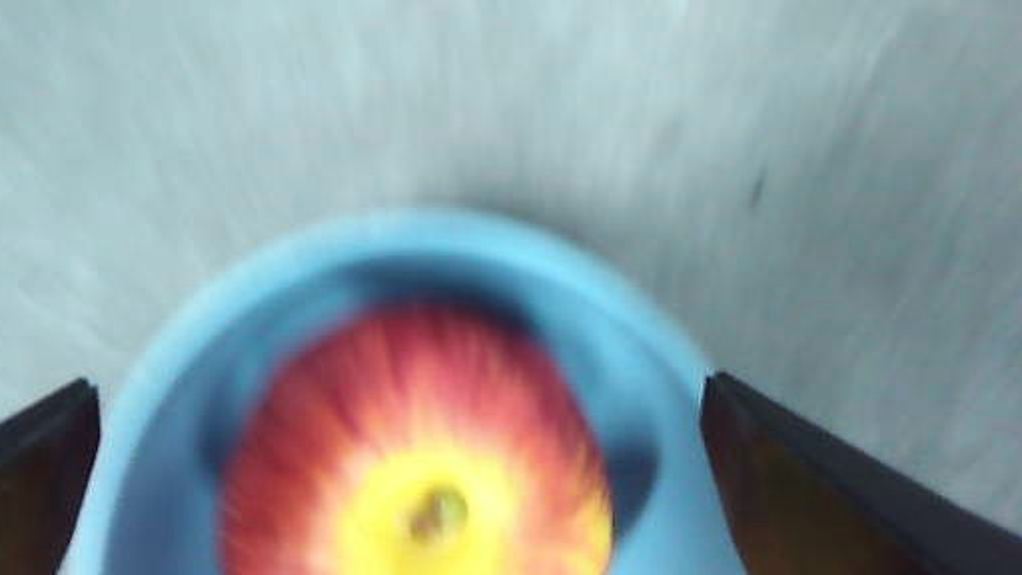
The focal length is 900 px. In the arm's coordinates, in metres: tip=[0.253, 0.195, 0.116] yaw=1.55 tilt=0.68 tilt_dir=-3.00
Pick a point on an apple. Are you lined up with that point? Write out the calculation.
Apple: at (418, 500)
Spot straight below the gripper: (424, 415)
Gap right in the picture ≈ -0.002 m
Gap up in the picture ≈ -0.014 m
Picture right, in the arm's axes = (cos(yaw), sin(yaw)) = (cos(1.55), sin(1.55)) = (0.021, 1.000)
Picture up, in the arm's axes = (-sin(yaw), cos(yaw)) = (-1.000, 0.021)
Move = gap right · picture right + gap up · picture up = -0.002 · (0.021, 1.000) + (-0.014) · (-1.000, 0.021) = (0.014, -0.002) m
Goal = tip + move = (0.253, 0.195) + (0.014, -0.002) = (0.267, 0.193) m
Distance to move = √(0.014² + (-0.002)²) = 0.014 m
Lined up (within 0.02 m)? 0.014 < 0.02, so yes
